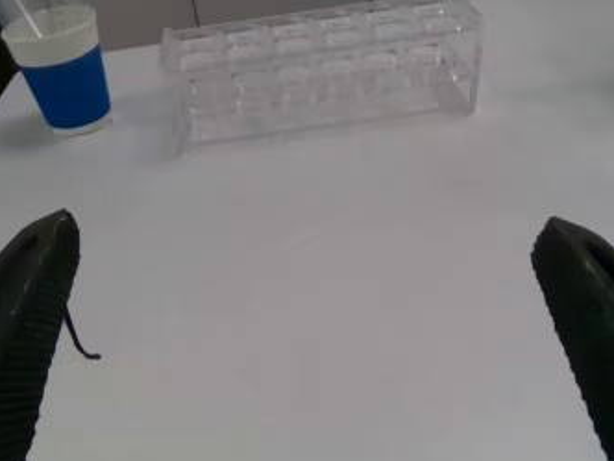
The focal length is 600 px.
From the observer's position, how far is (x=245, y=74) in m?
0.457

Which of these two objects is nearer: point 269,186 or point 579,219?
point 579,219

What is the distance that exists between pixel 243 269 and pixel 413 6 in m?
0.272

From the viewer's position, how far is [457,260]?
0.357 m

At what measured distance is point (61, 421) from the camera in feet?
0.943

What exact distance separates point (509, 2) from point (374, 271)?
0.422 meters

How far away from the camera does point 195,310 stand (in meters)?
0.340

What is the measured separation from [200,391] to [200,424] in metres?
0.020

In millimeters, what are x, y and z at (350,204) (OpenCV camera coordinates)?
(28, -17, 406)

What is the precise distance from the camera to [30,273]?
9.3 cm

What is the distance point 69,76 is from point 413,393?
1.215 ft

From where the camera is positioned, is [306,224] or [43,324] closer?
[43,324]

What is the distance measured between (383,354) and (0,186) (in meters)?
0.336

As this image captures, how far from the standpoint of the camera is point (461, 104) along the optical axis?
19.07 inches

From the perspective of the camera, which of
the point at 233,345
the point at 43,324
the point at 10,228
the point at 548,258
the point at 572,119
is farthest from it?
the point at 572,119

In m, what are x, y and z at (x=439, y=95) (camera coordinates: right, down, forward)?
(0.102, -0.105, 0.485)

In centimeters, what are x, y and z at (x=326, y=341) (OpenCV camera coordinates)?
(1.0, 5.9, 31.7)

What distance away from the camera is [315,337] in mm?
320

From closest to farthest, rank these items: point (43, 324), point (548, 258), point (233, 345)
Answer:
point (43, 324)
point (548, 258)
point (233, 345)

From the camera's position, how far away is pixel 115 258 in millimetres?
380

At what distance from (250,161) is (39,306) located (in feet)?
1.202

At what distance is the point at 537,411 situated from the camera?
27.8 cm

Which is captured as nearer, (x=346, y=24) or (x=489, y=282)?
(x=489, y=282)
